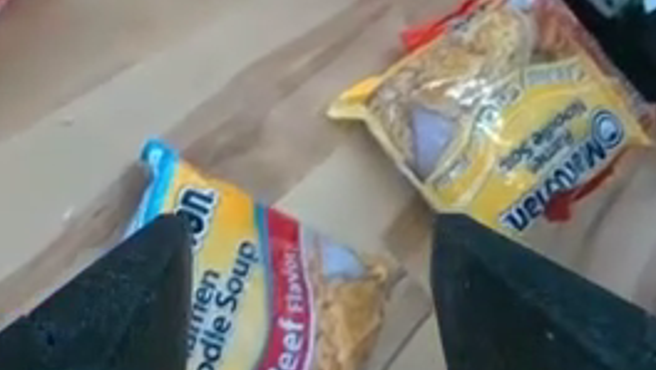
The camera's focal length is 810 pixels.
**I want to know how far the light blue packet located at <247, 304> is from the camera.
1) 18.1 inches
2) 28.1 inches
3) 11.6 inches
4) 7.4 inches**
3

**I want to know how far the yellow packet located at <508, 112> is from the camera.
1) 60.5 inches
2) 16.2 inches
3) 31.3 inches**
2

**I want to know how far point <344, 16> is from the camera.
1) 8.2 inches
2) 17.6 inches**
2

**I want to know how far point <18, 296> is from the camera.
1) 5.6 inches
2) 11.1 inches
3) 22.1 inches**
2

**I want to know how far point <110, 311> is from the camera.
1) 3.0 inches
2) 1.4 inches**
1

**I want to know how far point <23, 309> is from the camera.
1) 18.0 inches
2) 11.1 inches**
2

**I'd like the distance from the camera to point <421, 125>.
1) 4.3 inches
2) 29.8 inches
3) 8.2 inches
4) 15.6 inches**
4

